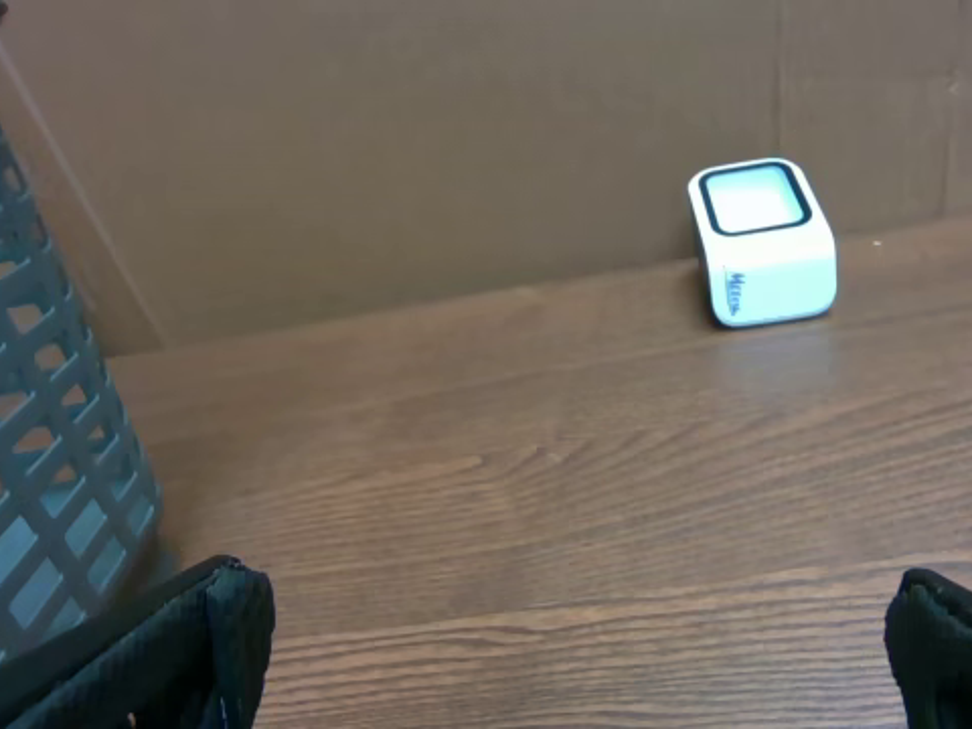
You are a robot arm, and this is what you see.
(1) How far apart are the fingertips and the grey basket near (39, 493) in millimeters?
Solution: 277 mm.
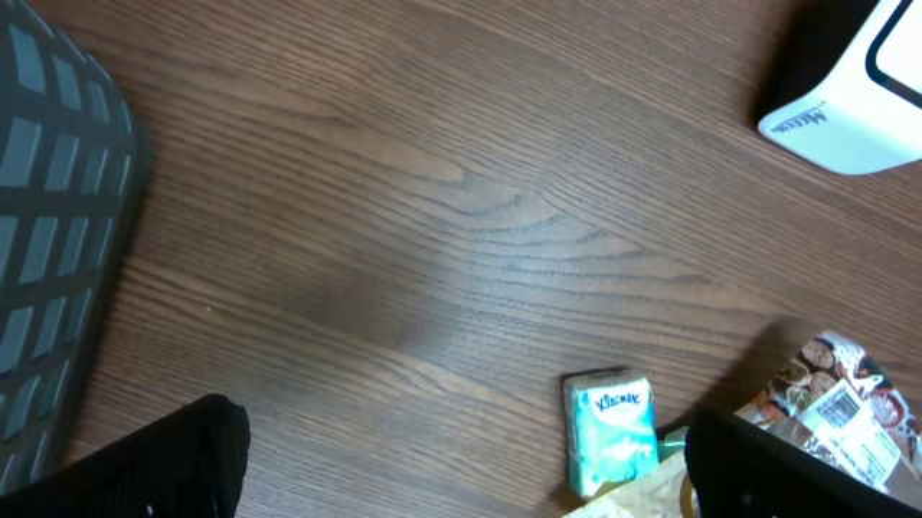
(2) How far apart are the fingertips and the grey basket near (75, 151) in millimeters?
Solution: 193 mm.
